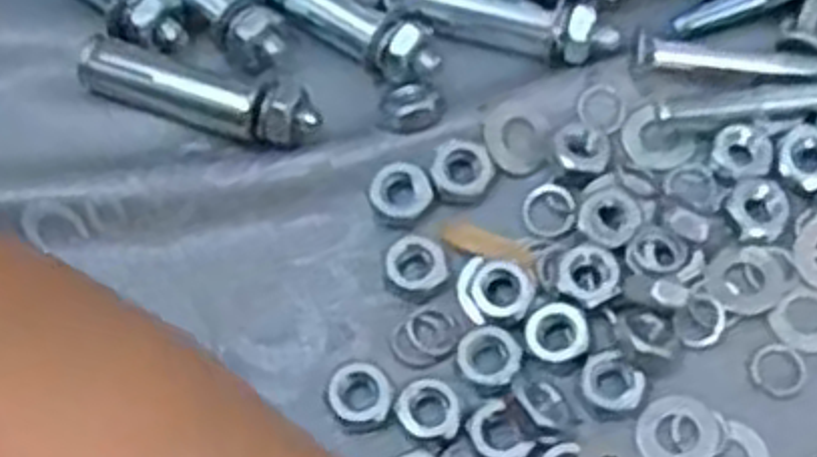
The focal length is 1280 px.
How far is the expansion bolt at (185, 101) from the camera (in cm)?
28.2
